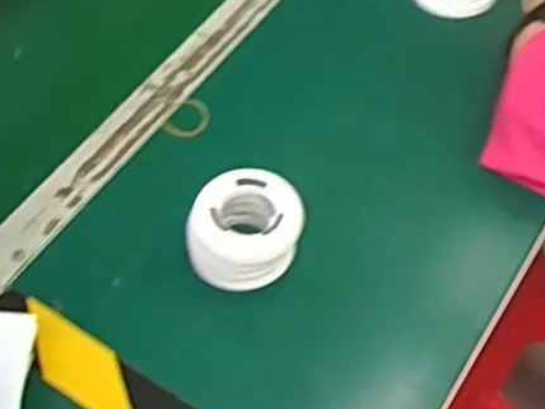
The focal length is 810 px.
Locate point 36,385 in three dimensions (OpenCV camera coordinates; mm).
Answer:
(-161, 123, 543)

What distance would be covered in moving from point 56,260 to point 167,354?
23.6 centimetres

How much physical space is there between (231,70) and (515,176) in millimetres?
257

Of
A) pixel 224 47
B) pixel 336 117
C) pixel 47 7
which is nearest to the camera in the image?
pixel 224 47

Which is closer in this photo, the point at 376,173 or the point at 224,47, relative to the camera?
the point at 224,47

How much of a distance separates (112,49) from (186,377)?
1.566ft

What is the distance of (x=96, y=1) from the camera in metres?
1.02

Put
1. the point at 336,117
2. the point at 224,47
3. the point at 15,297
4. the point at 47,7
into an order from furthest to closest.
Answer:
1. the point at 47,7
2. the point at 336,117
3. the point at 224,47
4. the point at 15,297

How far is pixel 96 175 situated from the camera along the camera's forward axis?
0.64 m

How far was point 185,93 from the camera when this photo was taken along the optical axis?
68.4 cm

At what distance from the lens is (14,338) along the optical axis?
1.621 feet

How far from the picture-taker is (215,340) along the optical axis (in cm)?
82.1

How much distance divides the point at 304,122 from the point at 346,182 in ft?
0.27

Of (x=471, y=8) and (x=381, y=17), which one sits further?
(x=381, y=17)

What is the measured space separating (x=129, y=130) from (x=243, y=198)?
0.15 m

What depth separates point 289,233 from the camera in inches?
21.66

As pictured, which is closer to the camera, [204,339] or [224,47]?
[224,47]

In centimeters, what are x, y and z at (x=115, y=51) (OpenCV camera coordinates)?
(-21.2, -20.6, 109.0)

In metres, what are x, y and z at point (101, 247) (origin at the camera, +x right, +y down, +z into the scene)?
(-0.139, 0.035, 0.652)

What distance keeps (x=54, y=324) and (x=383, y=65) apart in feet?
1.44

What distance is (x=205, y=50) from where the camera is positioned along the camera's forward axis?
707 millimetres

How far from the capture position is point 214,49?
27.86 inches

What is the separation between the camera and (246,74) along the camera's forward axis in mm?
720
